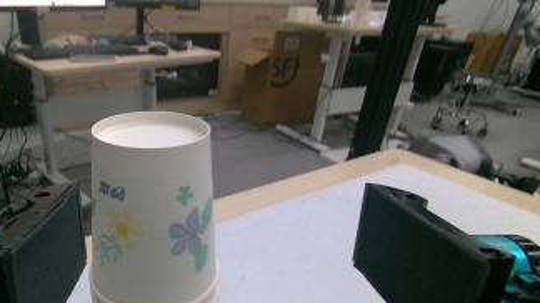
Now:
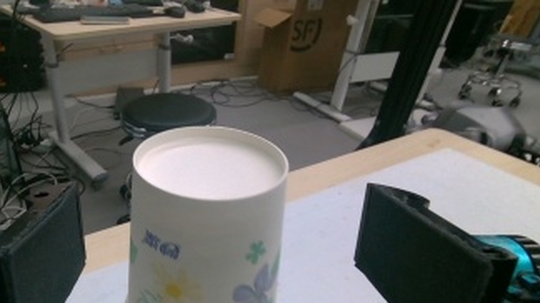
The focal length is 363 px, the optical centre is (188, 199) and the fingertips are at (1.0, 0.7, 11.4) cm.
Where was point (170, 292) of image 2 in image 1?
[120, 231]
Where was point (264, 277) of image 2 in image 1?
[195, 220]
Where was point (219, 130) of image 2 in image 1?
[164, 114]
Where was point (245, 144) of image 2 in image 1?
[183, 123]
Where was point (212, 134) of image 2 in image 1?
[159, 117]
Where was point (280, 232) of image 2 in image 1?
[207, 182]
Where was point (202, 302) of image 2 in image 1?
[145, 237]
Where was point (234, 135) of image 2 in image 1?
[176, 118]
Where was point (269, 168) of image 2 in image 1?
[197, 134]
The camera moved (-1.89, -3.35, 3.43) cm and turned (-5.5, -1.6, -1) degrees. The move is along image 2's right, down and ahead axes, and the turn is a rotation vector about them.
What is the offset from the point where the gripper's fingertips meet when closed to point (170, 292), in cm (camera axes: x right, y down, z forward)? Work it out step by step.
Same point in image 1: (120, 231)
Lens distortion: small
Corrected for the turn = (120, 231) rotated by (5.5, 1.6, 1) degrees = (130, 195)
Parallax in y = 195 − 292 = -97 px
Pixels from centre = 195 − 199 = -4 px
Depth = (focal length × move down − pixels from centre × move ahead) / parallax = (363 × (-3.35) − (-4) × 3.43) / (-97) = (-1216.05 − (-13.72)) / (-97) = -1202.33 / (-97) = 12.4 cm
Right of the camera = (x − centre x) × depth / focal length = (170 − 188) × 12.4 / 363 = -0.6 cm
Down from the camera = (y − centre y) × depth / focal length = (292 − 199) × 12.4 / 363 = 3.2 cm
From the fingertips = (right, down, depth) − fingertips = (-0.6, 3.2, 12.4) − (1.0, 0.7, 11.4) = (-1.6, 2.5, 1.0) cm
Is that point where the fingertips would close? no
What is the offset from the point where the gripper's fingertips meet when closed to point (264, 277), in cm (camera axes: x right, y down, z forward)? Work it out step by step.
Same point in image 1: (195, 220)
Lens distortion: small
Corrected for the turn = (195, 220) rotated by (5.5, 1.6, 1) degrees = (205, 185)
Parallax in y = 185 − 277 = -92 px
Pixels from centre = 185 − 199 = -14 px
Depth = (focal length × move down − pixels from centre × move ahead) / parallax = (363 × (-3.35) − (-14) × 3.43) / (-92) = (-1216.05 − (-48.02)) / (-92) = -1168.03 / (-92) = 12.7 cm
Right of the camera = (x − centre x) × depth / focal length = (264 − 188) × 12.7 / 363 = 2.7 cm
Down from the camera = (y − centre y) × depth / focal length = (277 − 199) × 12.7 / 363 = 2.7 cm
From the fingertips = (right, down, depth) − fingertips = (2.7, 2.7, 12.7) − (1.0, 0.7, 11.4) = (1.7, 2.0, 1.3) cm
Is that point where the fingertips would close? no
